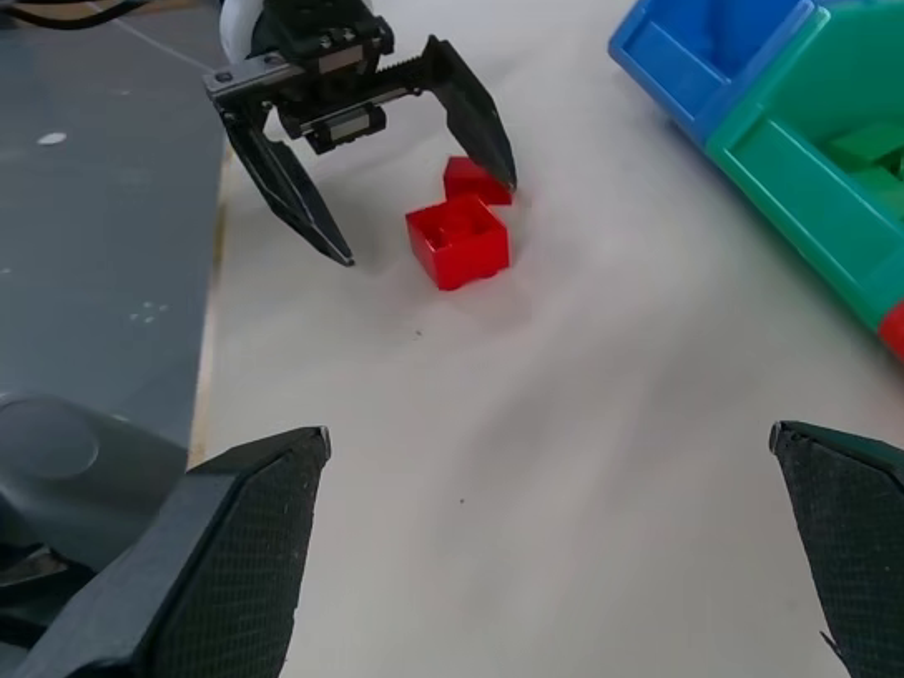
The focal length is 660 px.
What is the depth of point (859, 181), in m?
0.245
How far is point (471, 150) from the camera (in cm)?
29.5
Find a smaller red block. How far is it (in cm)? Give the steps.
Pixel: (462, 178)
Endpoints: (443, 176), (501, 183)
Size in pixels = √((501 - 443)² + (183 - 176)²) = 58 px
Real size ≈ 2.6 cm
Distance = focal length · real size / size in pixels = 660 · 2.6 / 58 = 29.6 cm
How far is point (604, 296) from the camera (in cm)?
27.4
